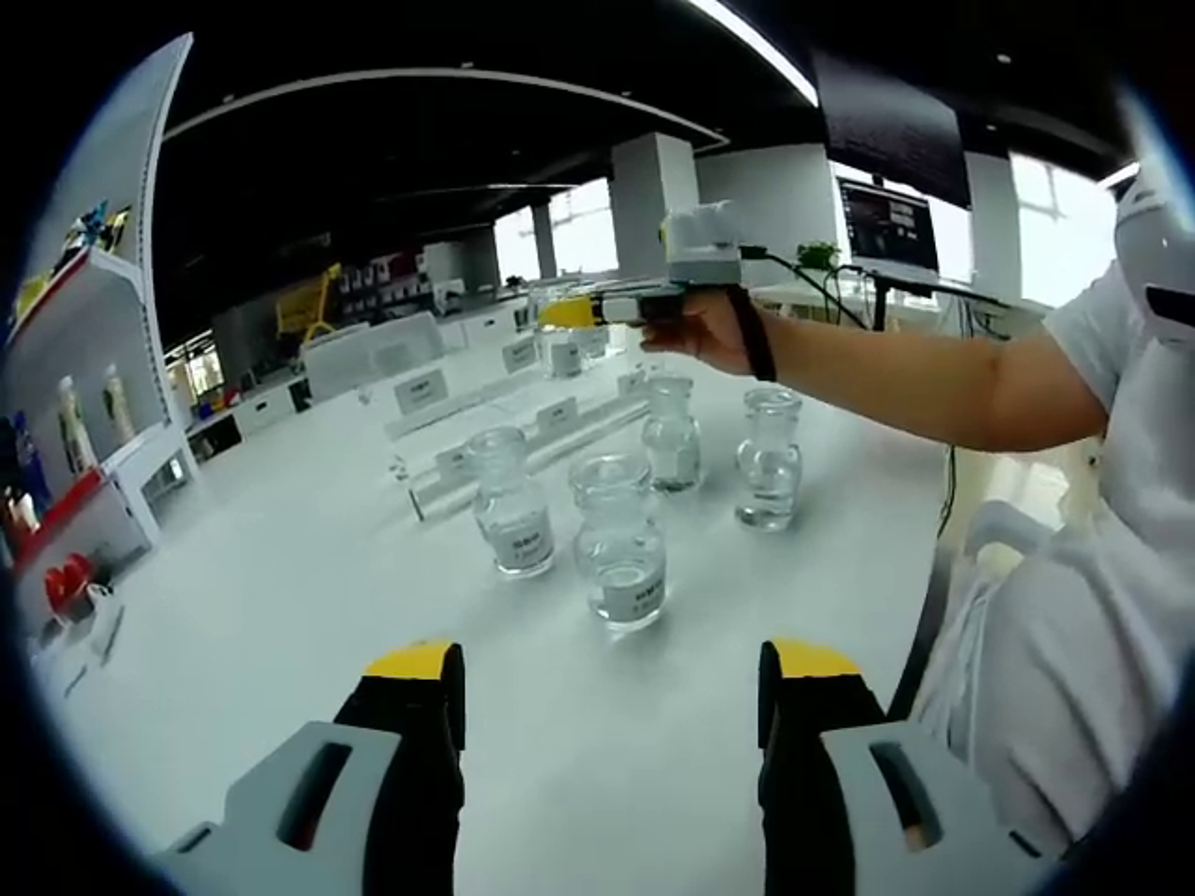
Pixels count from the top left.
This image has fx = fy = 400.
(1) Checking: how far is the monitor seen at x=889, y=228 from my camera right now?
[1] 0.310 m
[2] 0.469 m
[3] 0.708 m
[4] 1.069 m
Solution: [3] 0.708 m
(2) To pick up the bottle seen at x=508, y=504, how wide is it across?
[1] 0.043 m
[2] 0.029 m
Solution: [1] 0.043 m
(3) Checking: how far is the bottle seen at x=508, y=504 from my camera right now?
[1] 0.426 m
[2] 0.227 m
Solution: [2] 0.227 m
